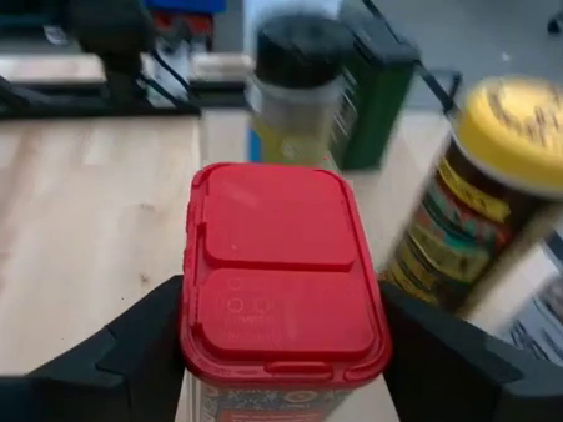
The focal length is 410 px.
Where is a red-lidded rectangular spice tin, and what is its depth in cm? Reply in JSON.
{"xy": [283, 300], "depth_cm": 8.7}
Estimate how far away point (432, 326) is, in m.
0.078
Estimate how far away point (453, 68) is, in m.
2.255
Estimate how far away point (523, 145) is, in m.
0.121
